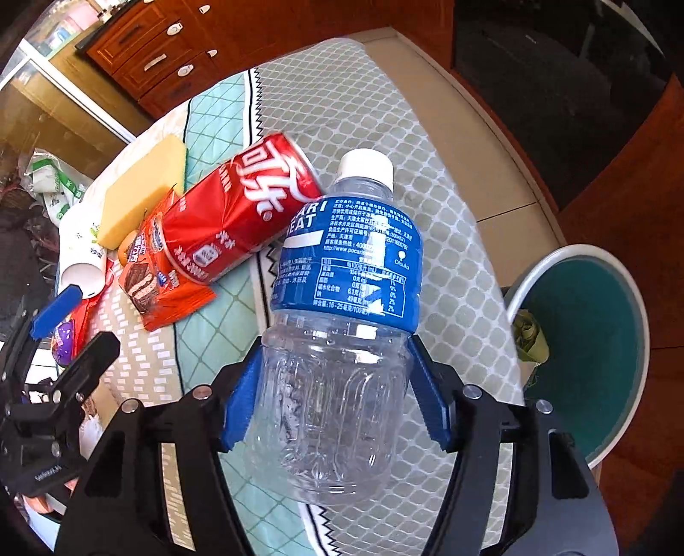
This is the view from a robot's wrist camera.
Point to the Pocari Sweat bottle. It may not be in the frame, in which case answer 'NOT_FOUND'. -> <342, 300>
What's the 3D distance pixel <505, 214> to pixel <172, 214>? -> 74.0cm
